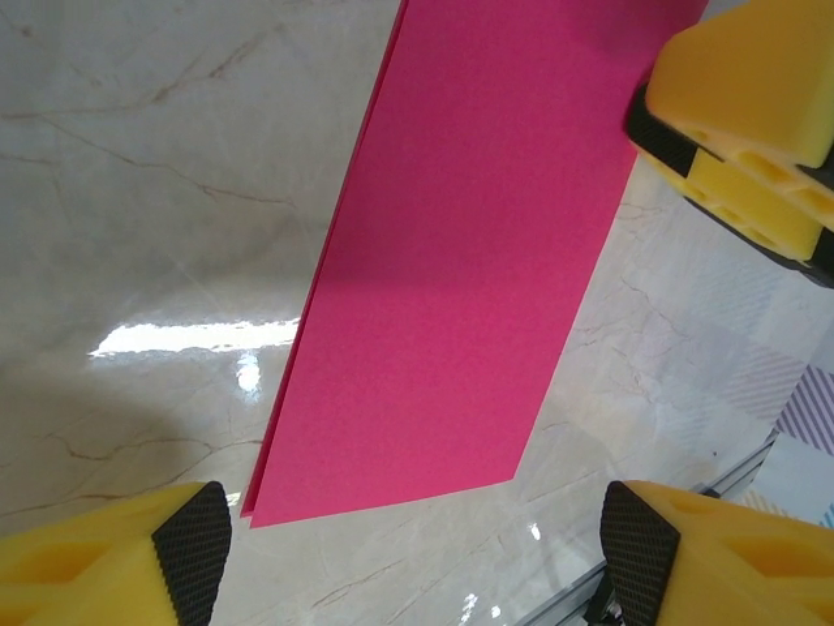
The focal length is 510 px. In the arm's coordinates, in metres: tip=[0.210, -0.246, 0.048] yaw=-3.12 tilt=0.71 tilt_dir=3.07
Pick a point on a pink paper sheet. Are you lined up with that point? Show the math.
Pink paper sheet: pixel (493, 157)
Where the gripper would land if it went straight down: (320, 420)
Gap right in the picture ≈ 0.048 m
Gap up in the picture ≈ 0.051 m
Picture right, in the arm's axes = (cos(yaw), sin(yaw)) = (cos(-3.12), sin(-3.12)) = (-1.000, -0.022)
Picture up, in the arm's axes = (-sin(yaw), cos(yaw)) = (0.022, -1.000)
Move = gap right × picture right + gap up × picture up = 0.048 × (-1.000, -0.022) + 0.051 × (0.022, -1.000) = (-0.047, -0.052) m
Target = tip + move = (0.210, -0.246) + (-0.047, -0.052) = (0.163, -0.298) m
Distance to move = √((-0.047)² + (-0.052)²) = 0.070 m
Lined up (within 0.02 m)? 0.070 ≥ 0.02, so no
